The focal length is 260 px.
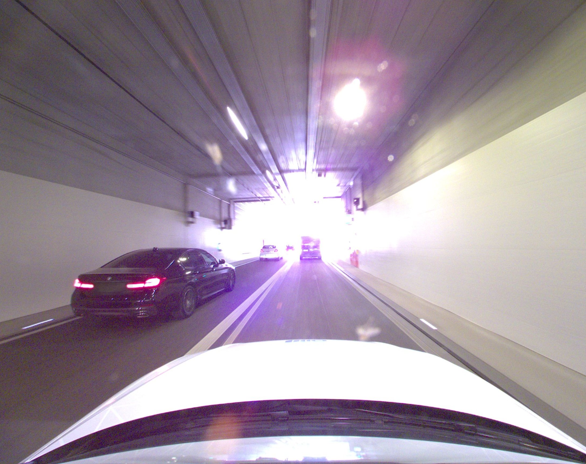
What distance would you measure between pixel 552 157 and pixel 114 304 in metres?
6.17

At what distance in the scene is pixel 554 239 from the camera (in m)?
3.01

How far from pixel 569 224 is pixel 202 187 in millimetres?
15243

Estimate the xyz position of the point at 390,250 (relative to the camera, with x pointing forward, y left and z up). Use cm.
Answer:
(888, -338, -65)

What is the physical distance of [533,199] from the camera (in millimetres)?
3282

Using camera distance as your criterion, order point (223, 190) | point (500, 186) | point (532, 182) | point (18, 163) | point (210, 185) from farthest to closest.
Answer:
point (223, 190) > point (210, 185) > point (18, 163) > point (500, 186) > point (532, 182)

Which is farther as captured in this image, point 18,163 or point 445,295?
point 18,163

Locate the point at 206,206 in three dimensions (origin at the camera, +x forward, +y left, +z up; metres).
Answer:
(15.86, 5.21, 1.46)

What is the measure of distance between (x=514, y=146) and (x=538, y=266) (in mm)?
1660

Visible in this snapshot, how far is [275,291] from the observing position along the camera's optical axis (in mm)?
8024

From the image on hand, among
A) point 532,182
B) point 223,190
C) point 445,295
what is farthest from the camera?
point 223,190

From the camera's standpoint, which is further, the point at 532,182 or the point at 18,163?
the point at 18,163

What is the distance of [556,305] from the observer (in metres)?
2.97

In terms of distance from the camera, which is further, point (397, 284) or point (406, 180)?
point (397, 284)

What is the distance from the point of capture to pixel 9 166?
5.66 metres

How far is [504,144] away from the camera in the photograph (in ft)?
12.3

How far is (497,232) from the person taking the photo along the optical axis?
12.8 feet

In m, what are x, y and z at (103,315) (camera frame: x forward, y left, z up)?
(3.98, 2.86, -1.25)

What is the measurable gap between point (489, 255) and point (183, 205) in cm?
1246

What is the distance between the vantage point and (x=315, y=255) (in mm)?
22750

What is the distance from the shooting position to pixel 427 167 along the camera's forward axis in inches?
241

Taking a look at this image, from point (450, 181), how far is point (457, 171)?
29 cm

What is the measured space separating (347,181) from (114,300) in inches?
542
